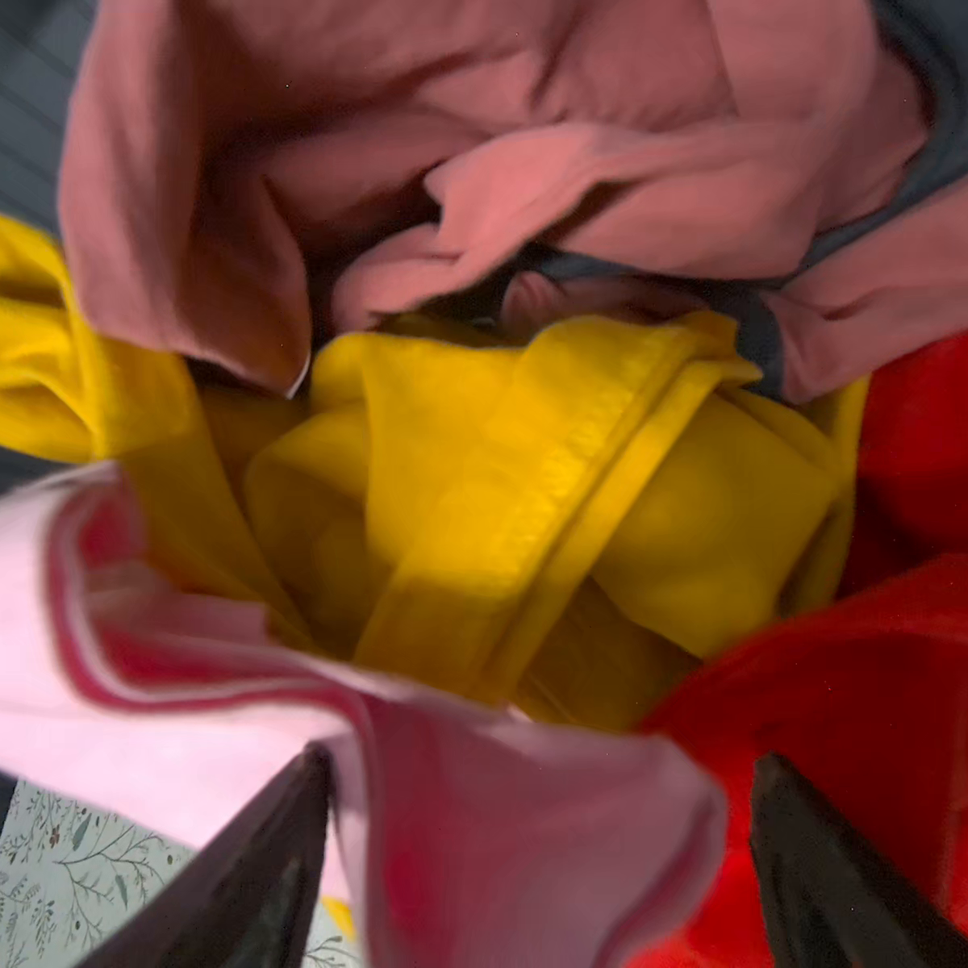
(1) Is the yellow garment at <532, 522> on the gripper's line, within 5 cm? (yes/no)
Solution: Yes.
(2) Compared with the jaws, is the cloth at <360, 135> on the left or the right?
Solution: Left.
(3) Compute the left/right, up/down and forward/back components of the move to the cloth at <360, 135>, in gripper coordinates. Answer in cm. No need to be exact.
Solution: 4 cm left, 10 cm up and 7 cm forward.
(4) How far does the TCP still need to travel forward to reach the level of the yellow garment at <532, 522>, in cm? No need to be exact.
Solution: Approx. 3 cm.
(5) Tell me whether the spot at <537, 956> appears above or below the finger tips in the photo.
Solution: Below.
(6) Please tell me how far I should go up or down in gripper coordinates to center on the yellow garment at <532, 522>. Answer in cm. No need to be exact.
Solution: 3 cm up.
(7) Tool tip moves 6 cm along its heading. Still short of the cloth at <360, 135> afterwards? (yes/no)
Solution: Yes.
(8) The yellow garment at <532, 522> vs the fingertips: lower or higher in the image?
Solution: Higher.
